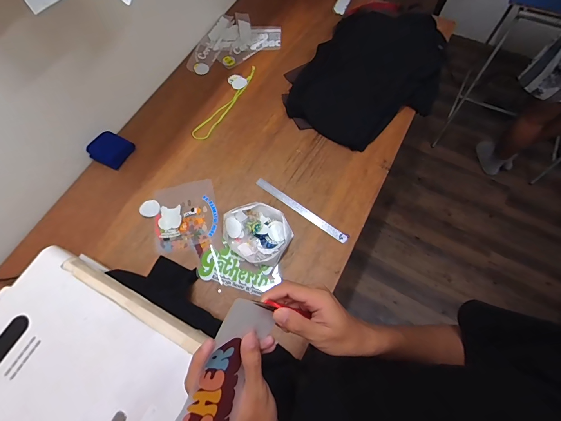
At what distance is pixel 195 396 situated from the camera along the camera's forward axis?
265mm

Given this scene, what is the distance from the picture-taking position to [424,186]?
1.789 m

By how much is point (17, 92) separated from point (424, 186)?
1.902 m

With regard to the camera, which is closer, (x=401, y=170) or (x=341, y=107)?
(x=341, y=107)

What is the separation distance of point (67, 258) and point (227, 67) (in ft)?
2.875

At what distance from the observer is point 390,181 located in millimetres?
1754

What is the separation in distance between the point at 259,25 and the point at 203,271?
1.071 m

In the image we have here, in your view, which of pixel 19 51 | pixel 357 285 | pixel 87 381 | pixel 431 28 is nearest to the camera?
pixel 87 381

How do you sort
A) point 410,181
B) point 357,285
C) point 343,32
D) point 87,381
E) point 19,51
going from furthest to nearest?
point 410,181 → point 357,285 → point 343,32 → point 19,51 → point 87,381

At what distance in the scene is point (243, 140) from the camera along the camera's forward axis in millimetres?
1007

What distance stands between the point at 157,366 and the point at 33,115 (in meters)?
0.810

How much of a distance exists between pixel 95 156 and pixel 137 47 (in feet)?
1.355

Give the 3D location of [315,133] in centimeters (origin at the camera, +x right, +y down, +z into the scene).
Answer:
(12.3, -26.7, 100.6)

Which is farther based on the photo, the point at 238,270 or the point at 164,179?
the point at 164,179

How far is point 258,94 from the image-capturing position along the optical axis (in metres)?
1.077

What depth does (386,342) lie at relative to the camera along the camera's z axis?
360 mm

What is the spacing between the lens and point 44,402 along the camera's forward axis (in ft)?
1.884

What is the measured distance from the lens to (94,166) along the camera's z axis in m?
1.014

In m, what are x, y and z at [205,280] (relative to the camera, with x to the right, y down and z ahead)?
(-0.210, 0.197, 0.819)

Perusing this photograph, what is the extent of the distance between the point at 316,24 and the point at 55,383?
1.480 m

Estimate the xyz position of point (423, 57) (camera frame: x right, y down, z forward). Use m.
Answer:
(0.511, -0.545, 1.037)

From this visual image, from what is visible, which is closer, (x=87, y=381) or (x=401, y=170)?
(x=87, y=381)

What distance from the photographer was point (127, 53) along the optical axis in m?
1.000
